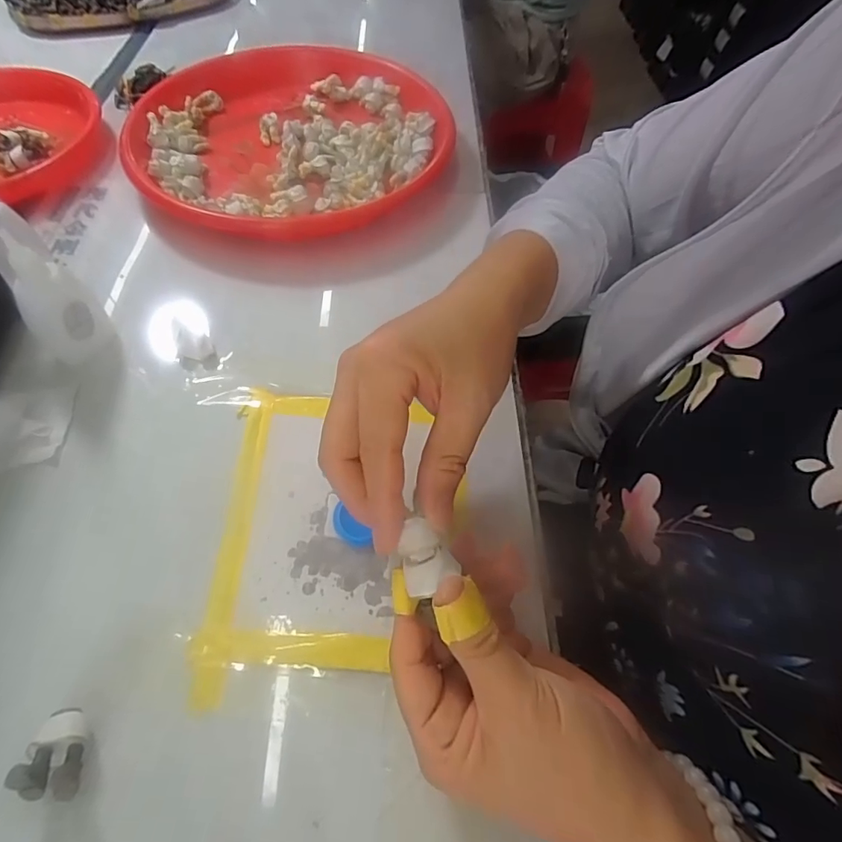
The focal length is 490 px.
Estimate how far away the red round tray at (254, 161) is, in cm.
45.6
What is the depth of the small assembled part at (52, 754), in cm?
20.4
